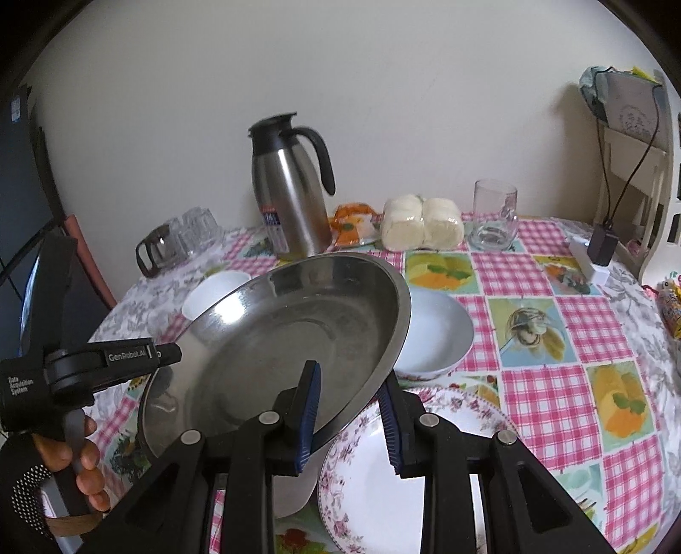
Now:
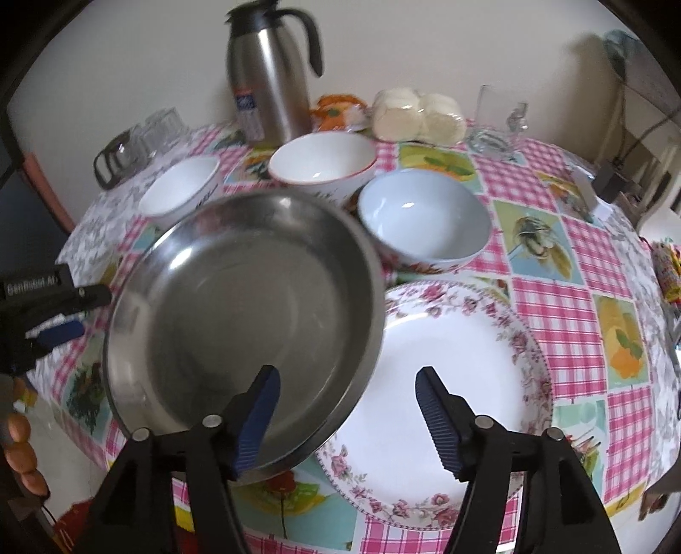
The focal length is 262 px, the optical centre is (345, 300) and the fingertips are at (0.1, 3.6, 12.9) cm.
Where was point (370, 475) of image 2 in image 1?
[365, 537]
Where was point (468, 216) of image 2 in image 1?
[457, 324]
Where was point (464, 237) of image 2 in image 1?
[454, 345]
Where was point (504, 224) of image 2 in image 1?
[497, 322]
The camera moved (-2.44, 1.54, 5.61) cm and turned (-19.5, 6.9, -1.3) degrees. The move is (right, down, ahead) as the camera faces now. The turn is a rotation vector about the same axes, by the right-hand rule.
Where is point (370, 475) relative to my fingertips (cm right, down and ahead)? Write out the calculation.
Match in image 1: (365, 537)
Lens distortion: too large to triangulate
Estimated depth ≈ 14.5 cm
Right of the camera ≈ 1.6 cm
Down from the camera ≈ 11.5 cm
From the fingertips = (right, down, depth) − fingertips = (1.6, 11.5, 14.5) − (0.1, 3.6, 12.9) = (1.5, 7.9, 1.6) cm
If I closed now, would that point be between the fingertips? no
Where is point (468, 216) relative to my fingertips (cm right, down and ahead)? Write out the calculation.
Match in image 1: (457, 324)
Lens distortion: too large to triangulate
Estimated depth ≈ 21.3 cm
Right of the camera ≈ 11.4 cm
Down from the camera ≈ -7.7 cm
From the fingertips = (right, down, depth) − fingertips = (11.4, -7.7, 21.3) − (0.1, 3.6, 12.9) = (11.3, -11.3, 8.4) cm
If I closed now, would that point be between the fingertips? no
